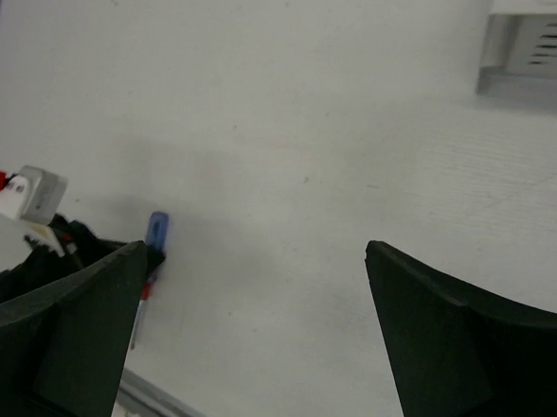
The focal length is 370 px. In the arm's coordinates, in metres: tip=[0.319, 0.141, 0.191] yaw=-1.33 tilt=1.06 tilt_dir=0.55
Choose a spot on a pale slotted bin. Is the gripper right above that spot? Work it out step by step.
Pale slotted bin: at (520, 53)
Going straight down, the gripper lands at: (368, 247)
Error right in the picture ≈ 0.114 m
Error up in the picture ≈ 0.117 m
Picture right, in the arm's axes = (cos(yaw), sin(yaw)) = (cos(-1.33), sin(-1.33)) = (0.238, -0.971)
Picture up, in the arm's axes = (-sin(yaw), cos(yaw)) = (0.971, 0.238)
Move = error right × picture right + error up × picture up = 0.114 × (0.238, -0.971) + 0.117 × (0.971, 0.238) = (0.141, -0.083) m
Goal = tip + move = (0.319, 0.141) + (0.141, -0.083) = (0.460, 0.058) m
Length of the move = √(0.141² + (-0.083)²) = 0.164 m
Lined up (within 0.02 m)? 0.164 ≥ 0.02, so no
